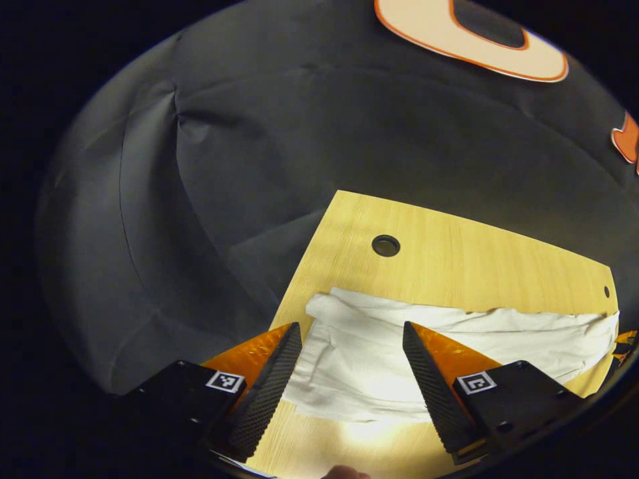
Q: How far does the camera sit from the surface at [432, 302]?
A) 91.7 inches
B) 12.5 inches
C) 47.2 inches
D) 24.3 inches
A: B)
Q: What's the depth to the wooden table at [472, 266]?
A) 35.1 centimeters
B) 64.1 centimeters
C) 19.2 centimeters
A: A)
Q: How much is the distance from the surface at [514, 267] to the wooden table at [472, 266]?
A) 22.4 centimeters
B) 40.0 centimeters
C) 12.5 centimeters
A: C)
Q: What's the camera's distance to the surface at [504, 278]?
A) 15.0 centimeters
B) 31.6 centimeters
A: B)
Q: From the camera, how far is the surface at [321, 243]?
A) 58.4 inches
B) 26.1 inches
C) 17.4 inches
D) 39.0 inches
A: C)
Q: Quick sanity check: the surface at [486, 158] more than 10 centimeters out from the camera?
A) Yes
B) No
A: A)
